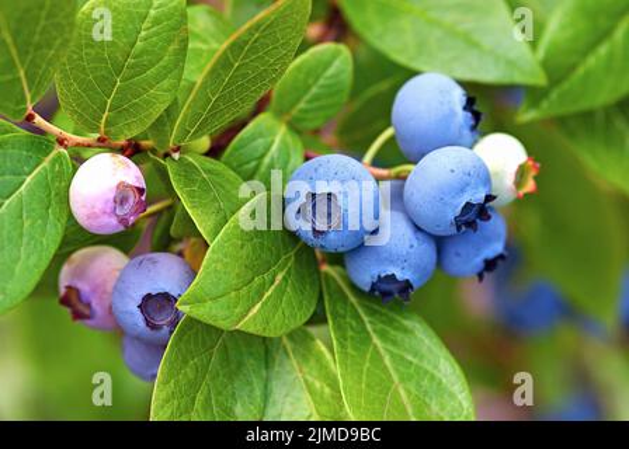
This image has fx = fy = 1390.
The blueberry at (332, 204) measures 1.5 cm across.
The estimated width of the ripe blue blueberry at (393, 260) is 1.3 cm.
